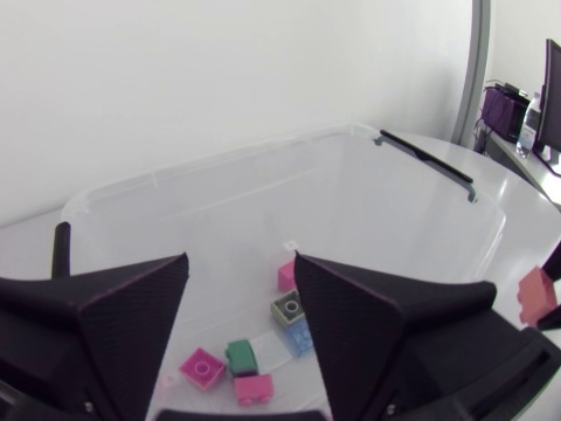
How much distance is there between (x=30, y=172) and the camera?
31.8 centimetres

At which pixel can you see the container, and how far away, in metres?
(227, 173), 0.505 metres

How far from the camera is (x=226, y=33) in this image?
39.8 cm

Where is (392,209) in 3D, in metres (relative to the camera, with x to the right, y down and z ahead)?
(0.199, 0.002, 0.442)

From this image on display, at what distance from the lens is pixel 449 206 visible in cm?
45.9

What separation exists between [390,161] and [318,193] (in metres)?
0.242

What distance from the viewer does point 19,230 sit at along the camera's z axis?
1.036ft

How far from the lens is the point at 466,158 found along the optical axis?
2.148 feet

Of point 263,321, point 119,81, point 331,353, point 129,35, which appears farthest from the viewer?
point 119,81

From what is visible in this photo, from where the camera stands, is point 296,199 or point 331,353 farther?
point 296,199

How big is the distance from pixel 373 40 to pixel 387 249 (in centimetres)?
57.5

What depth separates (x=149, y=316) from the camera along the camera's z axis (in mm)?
64

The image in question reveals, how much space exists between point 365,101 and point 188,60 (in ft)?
1.702

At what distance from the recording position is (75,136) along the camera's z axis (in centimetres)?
34.4

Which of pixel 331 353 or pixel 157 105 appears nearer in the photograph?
pixel 331 353

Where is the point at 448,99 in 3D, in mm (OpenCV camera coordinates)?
(849, -508, 1032)

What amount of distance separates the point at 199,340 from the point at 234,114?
424mm

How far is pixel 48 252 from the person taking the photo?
298 mm
